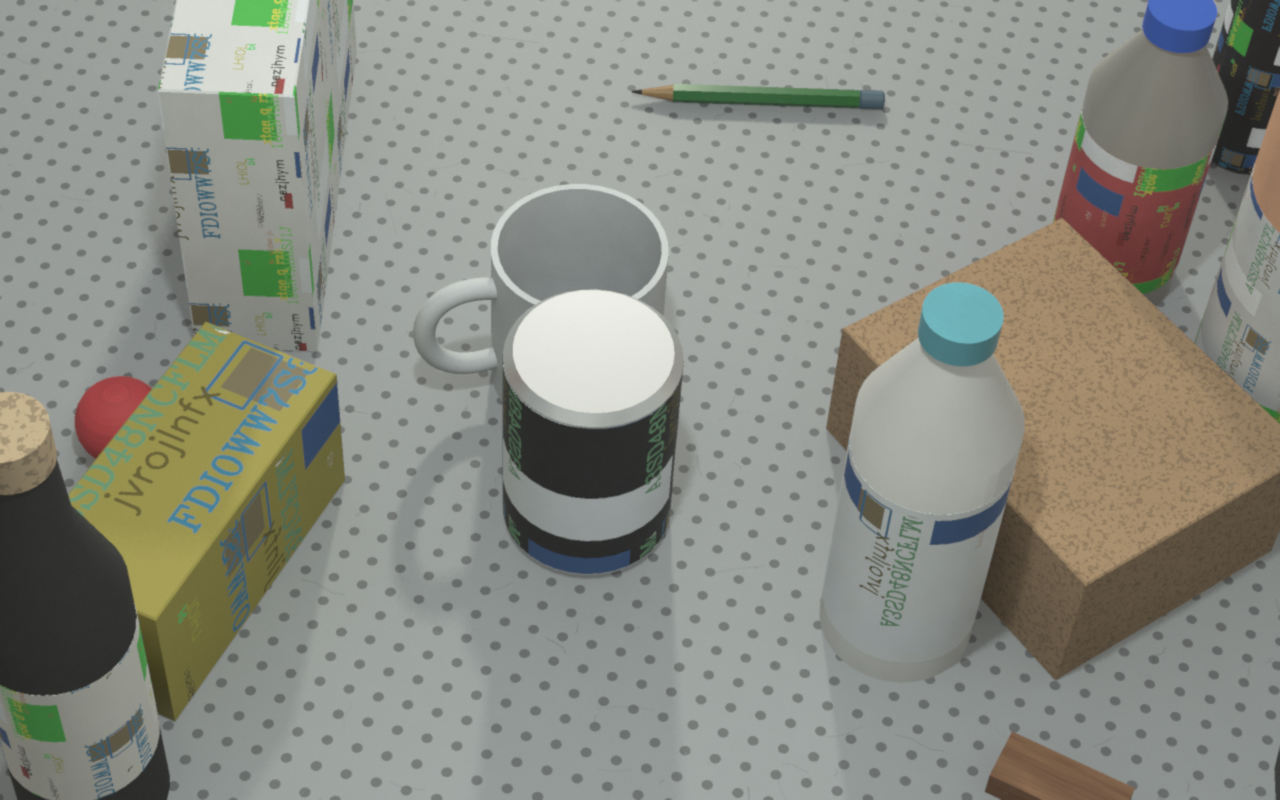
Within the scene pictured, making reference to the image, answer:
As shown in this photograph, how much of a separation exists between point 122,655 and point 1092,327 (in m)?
0.444

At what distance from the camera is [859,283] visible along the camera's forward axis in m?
1.164

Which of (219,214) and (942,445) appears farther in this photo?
(219,214)

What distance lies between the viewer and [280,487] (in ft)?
3.298

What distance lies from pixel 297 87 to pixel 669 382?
0.199 metres

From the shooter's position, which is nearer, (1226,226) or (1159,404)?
(1159,404)

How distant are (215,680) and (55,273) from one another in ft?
0.810

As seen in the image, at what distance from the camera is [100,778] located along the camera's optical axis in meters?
0.913

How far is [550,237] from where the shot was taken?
110.1 centimetres

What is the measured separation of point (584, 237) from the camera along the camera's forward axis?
1104 millimetres

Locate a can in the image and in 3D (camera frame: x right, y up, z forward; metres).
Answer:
(590,430), at (-0.020, -0.012, 0.966)

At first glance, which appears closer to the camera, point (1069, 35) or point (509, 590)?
point (509, 590)

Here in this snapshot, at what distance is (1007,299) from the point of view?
1065 mm

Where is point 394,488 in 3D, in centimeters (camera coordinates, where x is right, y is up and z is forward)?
(-10.9, -3.9, 107.3)

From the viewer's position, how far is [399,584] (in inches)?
40.96

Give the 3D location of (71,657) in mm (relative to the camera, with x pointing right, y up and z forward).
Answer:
(-200, -91, 850)

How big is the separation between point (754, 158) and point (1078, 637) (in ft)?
1.081

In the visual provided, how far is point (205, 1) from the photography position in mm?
1030
